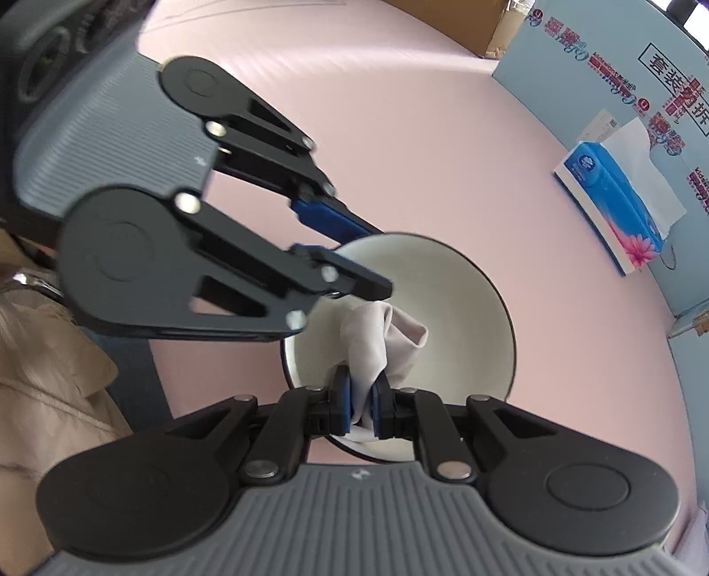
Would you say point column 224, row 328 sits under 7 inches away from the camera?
yes
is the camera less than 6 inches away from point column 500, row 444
yes
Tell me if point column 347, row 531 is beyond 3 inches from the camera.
no
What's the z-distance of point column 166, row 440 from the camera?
2.3 inches
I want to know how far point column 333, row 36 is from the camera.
18.2 inches
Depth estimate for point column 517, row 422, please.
2.9 inches
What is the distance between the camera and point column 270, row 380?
8.6 inches
